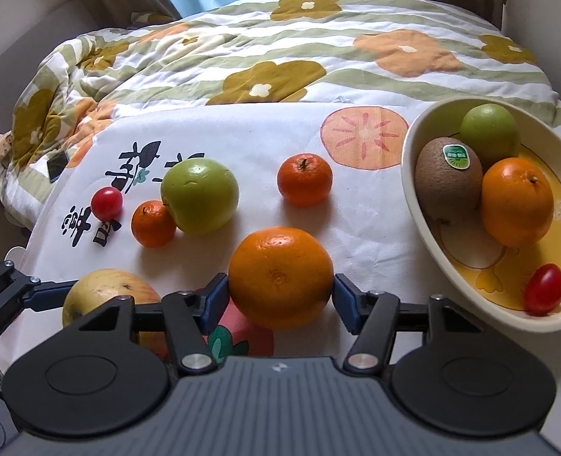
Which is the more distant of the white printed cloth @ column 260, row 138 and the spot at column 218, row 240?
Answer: The white printed cloth @ column 260, row 138 is the farther one.
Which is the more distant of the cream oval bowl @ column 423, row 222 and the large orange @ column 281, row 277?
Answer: The cream oval bowl is the farther one.
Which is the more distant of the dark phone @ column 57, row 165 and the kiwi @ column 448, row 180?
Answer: The dark phone is the farther one.
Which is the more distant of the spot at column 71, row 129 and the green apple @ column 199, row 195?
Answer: The spot at column 71, row 129 is the farther one.
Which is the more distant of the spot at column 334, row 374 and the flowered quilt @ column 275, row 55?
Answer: The flowered quilt @ column 275, row 55 is the farther one.
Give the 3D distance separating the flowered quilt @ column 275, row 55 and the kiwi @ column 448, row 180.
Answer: The distance is about 26.2 inches.
